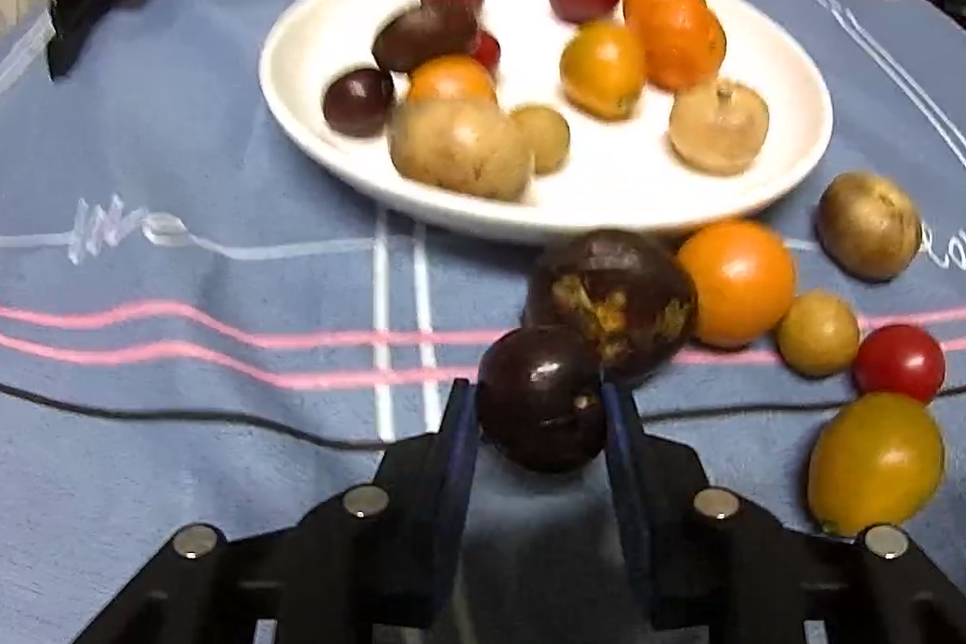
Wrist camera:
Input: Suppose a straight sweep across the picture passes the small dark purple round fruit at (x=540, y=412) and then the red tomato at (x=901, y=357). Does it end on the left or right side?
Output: right
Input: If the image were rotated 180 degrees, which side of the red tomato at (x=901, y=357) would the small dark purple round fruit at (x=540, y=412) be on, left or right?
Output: right
